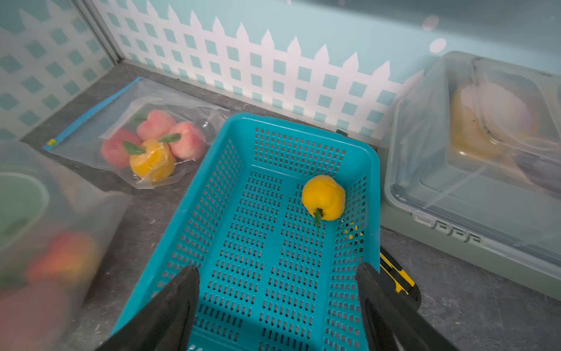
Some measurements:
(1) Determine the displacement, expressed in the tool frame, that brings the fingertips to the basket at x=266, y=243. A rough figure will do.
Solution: Left 1 inch, down 7 inches and forward 8 inches.
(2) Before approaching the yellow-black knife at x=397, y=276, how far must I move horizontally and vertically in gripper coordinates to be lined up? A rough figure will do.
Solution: Right 8 inches and down 8 inches.
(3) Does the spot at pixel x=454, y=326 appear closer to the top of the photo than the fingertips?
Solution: No.
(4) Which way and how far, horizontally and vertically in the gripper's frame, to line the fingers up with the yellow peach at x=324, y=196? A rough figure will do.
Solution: Right 3 inches and down 4 inches.
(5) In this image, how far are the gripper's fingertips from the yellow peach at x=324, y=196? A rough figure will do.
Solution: 10 inches.
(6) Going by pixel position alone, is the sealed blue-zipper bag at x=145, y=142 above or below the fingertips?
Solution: In the photo, the sealed blue-zipper bag at x=145, y=142 is above the fingertips.
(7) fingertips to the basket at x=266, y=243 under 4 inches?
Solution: No.
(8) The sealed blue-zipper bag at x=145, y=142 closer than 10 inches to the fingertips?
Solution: No.
